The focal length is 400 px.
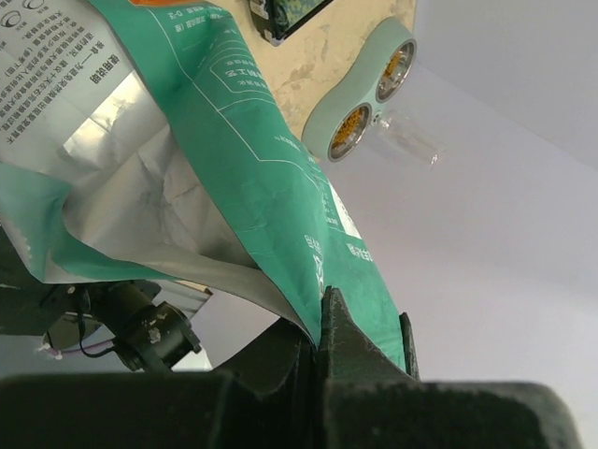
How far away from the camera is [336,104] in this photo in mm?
728

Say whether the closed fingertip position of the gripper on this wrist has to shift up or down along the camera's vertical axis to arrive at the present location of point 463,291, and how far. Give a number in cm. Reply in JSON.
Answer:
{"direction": "down", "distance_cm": 11.2}

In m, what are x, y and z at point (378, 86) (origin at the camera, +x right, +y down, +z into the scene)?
(0.161, -0.276, 0.793)

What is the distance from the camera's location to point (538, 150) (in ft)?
2.772

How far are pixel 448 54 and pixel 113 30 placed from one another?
86.3 centimetres

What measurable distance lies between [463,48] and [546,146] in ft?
0.942

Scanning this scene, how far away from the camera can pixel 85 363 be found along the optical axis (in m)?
0.658

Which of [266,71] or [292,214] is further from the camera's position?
[266,71]

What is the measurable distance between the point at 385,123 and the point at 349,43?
21.8 centimetres

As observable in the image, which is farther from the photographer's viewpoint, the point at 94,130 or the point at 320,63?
the point at 320,63

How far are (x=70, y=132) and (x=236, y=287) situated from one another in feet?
0.307

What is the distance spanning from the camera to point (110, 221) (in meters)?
0.153

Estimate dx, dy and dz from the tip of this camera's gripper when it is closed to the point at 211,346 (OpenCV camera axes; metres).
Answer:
(-0.189, 0.230, 0.713)

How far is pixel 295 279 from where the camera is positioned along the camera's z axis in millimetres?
112

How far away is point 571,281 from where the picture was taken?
2.459ft

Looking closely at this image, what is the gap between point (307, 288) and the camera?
11.1 centimetres

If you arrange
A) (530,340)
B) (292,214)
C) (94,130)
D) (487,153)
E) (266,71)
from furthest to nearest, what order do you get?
(487,153) > (530,340) > (266,71) > (94,130) > (292,214)

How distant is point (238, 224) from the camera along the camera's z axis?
4.85 inches

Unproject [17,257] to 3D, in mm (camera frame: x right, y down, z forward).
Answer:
(-290, 35, 447)

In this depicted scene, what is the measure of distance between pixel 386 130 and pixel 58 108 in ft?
2.763

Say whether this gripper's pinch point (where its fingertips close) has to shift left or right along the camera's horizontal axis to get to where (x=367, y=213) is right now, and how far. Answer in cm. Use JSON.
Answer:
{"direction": "right", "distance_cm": 14.4}

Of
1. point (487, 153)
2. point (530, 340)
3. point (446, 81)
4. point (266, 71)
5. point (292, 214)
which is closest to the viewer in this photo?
point (292, 214)

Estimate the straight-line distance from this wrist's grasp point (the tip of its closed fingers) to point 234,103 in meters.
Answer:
0.077

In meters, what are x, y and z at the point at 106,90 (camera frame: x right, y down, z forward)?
(-0.073, -0.052, 0.163)

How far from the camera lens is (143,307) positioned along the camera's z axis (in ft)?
1.899

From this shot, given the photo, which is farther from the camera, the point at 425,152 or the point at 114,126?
the point at 425,152

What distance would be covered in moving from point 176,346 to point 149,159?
1.414ft
